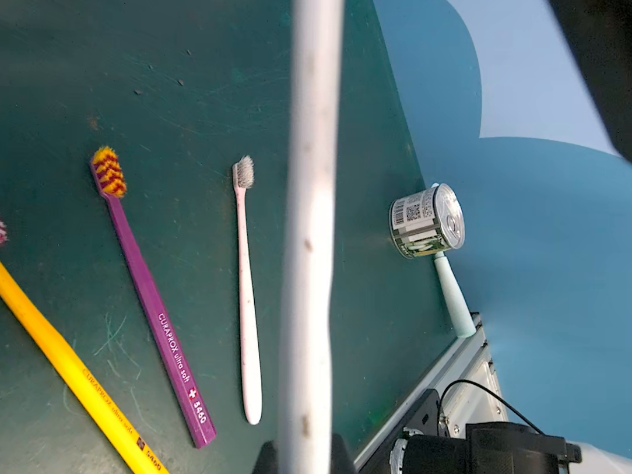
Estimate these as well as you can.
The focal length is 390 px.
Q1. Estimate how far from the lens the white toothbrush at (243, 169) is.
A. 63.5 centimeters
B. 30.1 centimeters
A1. B.

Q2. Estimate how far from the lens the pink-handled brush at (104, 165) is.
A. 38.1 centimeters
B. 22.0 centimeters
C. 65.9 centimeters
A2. B.

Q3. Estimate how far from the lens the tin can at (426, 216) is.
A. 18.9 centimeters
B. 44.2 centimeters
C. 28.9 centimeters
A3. B.

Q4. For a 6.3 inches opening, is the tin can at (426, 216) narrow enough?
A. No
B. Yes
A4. B.

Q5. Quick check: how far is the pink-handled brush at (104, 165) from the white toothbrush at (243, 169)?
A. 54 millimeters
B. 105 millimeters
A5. B.

